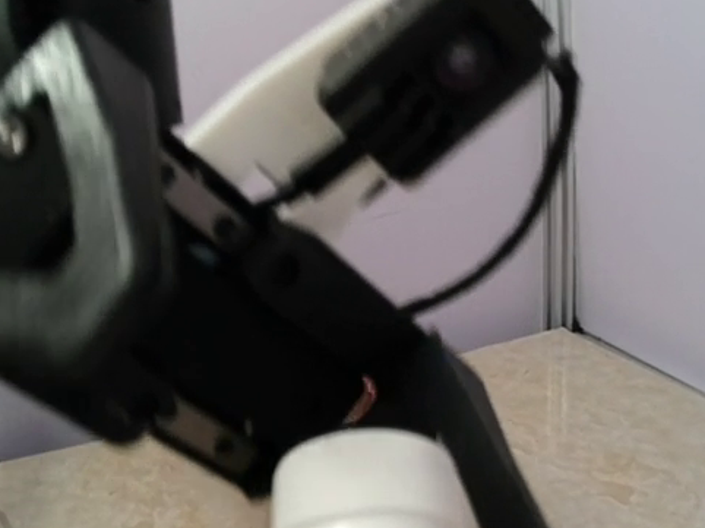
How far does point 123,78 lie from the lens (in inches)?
4.97

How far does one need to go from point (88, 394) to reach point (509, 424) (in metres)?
0.622

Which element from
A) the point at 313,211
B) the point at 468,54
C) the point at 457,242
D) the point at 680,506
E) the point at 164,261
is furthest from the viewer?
the point at 457,242

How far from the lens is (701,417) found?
69.5 cm

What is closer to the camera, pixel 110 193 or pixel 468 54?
pixel 110 193

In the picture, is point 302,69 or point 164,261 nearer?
point 164,261

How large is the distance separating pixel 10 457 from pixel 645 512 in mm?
651

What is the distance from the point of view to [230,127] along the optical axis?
185 millimetres

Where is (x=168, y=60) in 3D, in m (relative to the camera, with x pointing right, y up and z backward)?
(-0.058, 0.065, -0.230)

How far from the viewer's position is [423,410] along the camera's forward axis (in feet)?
0.585

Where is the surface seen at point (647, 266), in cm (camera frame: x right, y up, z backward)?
(35.0, -0.3, -85.0)

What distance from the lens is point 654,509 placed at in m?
0.563

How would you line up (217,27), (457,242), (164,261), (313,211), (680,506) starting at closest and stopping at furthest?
(164,261)
(313,211)
(680,506)
(217,27)
(457,242)

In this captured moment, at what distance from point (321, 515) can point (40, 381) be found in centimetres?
8.7

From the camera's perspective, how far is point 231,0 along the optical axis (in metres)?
0.756

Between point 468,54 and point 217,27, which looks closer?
point 468,54

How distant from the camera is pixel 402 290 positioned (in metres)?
0.916

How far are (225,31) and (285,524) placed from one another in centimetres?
73.8

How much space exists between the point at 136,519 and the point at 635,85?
27.31 inches

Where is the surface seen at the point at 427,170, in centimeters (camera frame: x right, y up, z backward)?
(1.8, 2.3, -18.2)

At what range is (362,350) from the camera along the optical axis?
188mm

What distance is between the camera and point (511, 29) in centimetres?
17.0

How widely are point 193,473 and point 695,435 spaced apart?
1.575 feet
